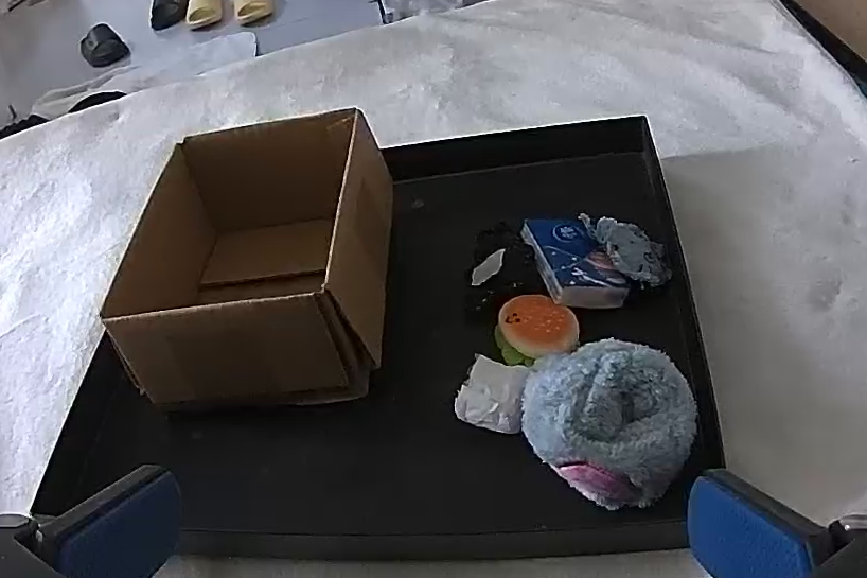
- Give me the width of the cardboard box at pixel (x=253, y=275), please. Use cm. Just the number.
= 16.6
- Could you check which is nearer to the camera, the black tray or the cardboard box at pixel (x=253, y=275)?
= black tray
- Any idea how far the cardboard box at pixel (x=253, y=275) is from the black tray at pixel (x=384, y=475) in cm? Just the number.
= 19.4
